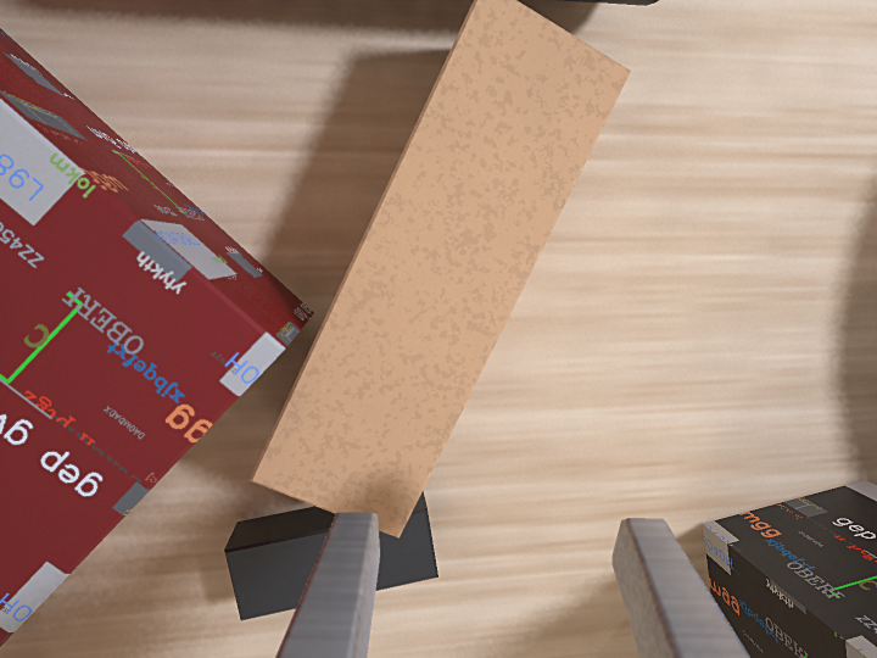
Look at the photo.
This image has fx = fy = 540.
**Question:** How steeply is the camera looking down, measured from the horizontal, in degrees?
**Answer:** 79

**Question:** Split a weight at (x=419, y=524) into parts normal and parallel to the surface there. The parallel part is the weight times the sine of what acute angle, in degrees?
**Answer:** 0

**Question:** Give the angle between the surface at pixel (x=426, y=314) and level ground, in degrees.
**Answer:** 0

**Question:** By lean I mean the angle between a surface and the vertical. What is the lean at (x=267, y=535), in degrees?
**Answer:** 1

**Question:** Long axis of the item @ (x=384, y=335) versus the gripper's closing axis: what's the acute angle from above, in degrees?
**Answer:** 65

